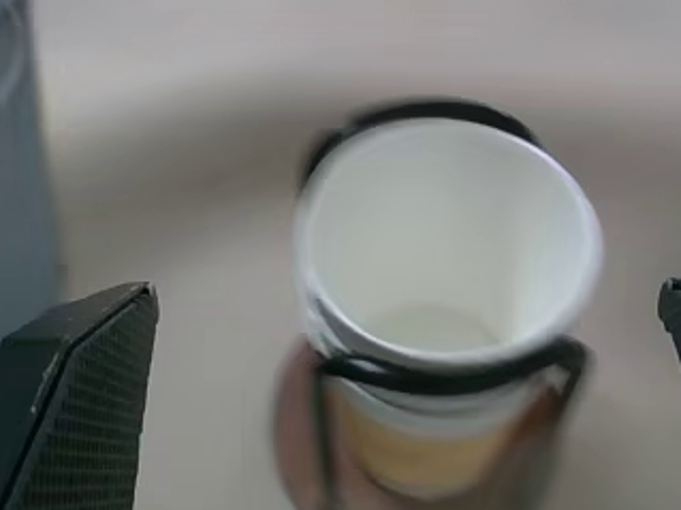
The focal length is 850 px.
- How much more depth does point (372,453) have than point (553,222)?
- roughly 4.2 cm
- How much more depth does point (65,52) have than point (410,438)?
- roughly 20.0 cm
- How much more depth does point (50,120) have than point (434,440)?
- roughly 17.5 cm
- Could you estimate how far point (154,263) is from the camera?
- roughly 35.8 cm
